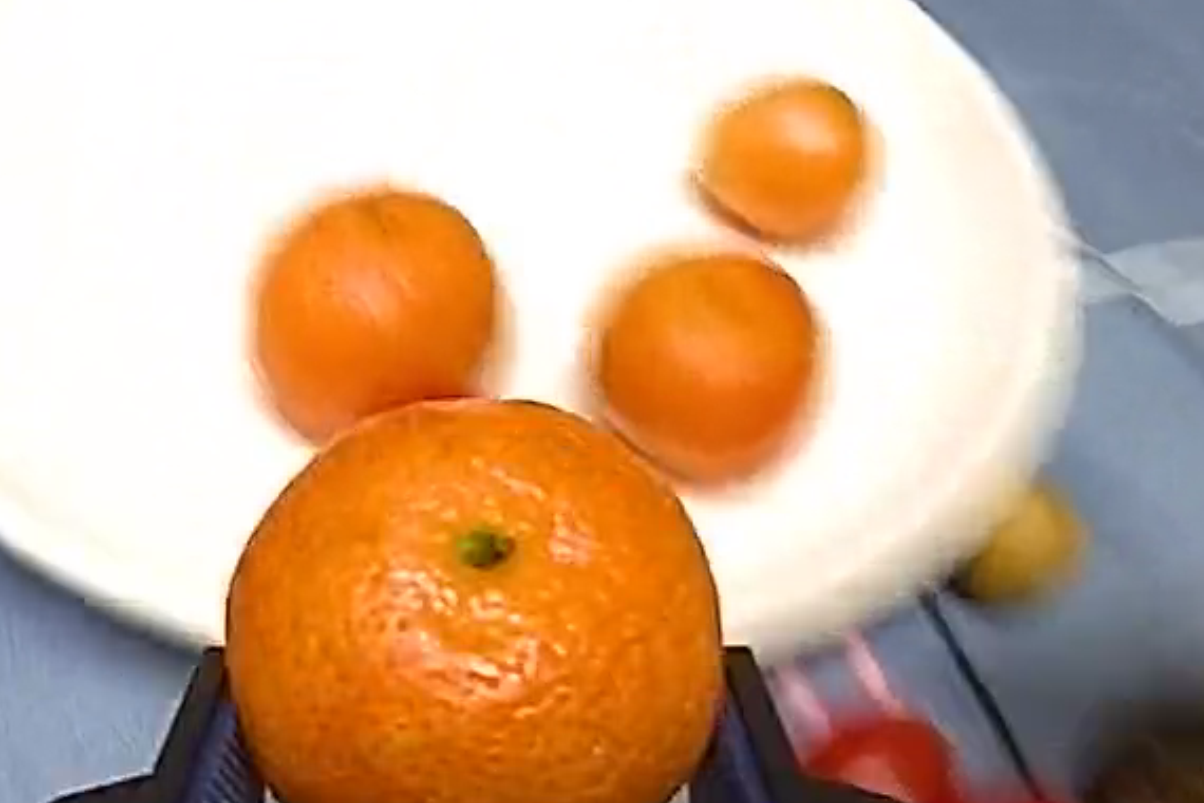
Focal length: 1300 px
1. With a barrier placed midway between the orange citrus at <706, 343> and the mandarin at <472, 630>, which side of it in the image, right or left, would the arm reach to grab the mandarin at <472, 630>?
Left
2. Flicking between left and right images of a stereo camera here, which would appear to jump more: the orange citrus or the mandarin at <472, 630>?
The mandarin
3. Suppose the mandarin at <472, 630> stays put and the orange citrus gets nudged toward it. Seen from the camera, does the orange citrus slide right or left?
Left
4. If something struck the white plate at <62, 142> on its left as seen in the photo, would the white plate at <62, 142> move toward the edge or the middle of the frame?
The middle
5. Would the orange citrus take up less of the picture if it were relocated to the mandarin at <472, 630>'s position?
No
